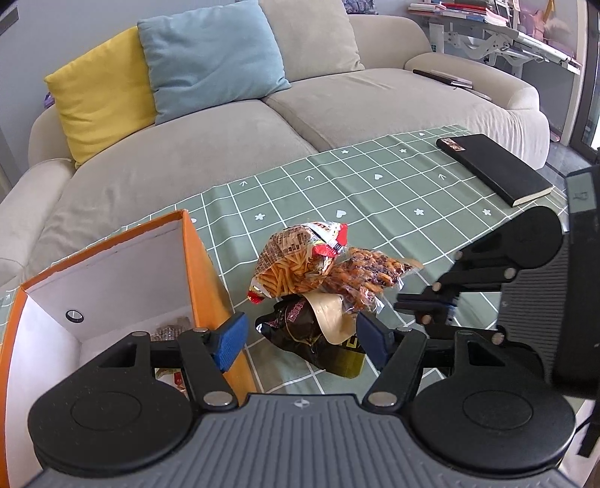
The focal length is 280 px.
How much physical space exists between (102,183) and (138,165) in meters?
0.105

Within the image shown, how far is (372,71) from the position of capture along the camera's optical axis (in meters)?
0.878

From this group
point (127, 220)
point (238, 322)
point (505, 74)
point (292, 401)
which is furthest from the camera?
point (505, 74)

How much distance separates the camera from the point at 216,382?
0.219 feet

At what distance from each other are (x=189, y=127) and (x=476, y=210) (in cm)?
67.4

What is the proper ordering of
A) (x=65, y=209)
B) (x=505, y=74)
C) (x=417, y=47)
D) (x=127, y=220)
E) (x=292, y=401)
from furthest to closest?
1. (x=417, y=47)
2. (x=505, y=74)
3. (x=65, y=209)
4. (x=127, y=220)
5. (x=292, y=401)

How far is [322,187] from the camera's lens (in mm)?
402

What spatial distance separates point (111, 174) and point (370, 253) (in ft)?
2.073

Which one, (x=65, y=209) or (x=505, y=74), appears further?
(x=505, y=74)

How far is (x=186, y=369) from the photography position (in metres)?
0.072

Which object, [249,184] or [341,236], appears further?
[249,184]

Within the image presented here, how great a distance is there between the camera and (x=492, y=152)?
414 millimetres

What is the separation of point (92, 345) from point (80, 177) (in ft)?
2.035

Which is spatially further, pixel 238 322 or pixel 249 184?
pixel 249 184

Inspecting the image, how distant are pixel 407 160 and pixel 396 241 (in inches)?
7.91

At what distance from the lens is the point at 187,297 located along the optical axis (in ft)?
0.887

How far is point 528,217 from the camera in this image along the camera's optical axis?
0.420 ft

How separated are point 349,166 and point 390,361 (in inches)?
15.83

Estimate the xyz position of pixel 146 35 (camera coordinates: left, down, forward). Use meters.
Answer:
(0.494, -0.690, 0.591)

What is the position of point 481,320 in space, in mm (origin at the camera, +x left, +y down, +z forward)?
(-178, 67, 228)

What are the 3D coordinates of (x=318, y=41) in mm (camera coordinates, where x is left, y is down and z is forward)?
(-64, -756, 801)

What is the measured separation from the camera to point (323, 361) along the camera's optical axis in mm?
220

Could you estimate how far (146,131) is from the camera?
2.304 ft
